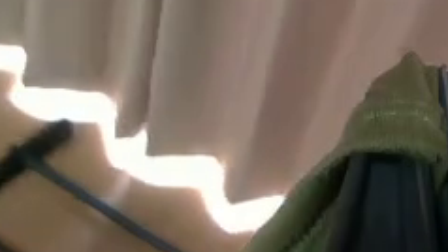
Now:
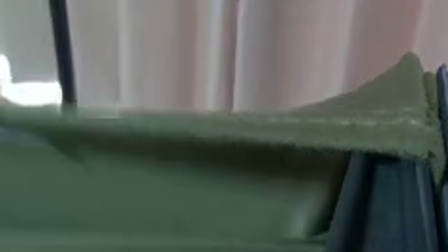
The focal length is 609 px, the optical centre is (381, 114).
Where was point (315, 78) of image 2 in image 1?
[249, 28]
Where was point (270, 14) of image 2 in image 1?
out of view
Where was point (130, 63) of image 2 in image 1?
out of view
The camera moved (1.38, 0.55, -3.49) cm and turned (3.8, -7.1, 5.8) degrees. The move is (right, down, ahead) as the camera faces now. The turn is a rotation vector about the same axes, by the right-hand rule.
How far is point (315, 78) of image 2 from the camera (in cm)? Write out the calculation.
In image 1: (249, 28)
Lens distortion: small
Without the rotation = (249, 28) rotated by (-3.8, 7.1, -5.8) degrees = (321, 80)
Parallax in x = 321 - 315 = 6 px, too small to triangulate
Estimated depth ≈ 101.0 cm
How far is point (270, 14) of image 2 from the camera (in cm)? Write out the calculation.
In image 1: out of view, so can't triangulate
Estimated depth ≈ 93.5 cm
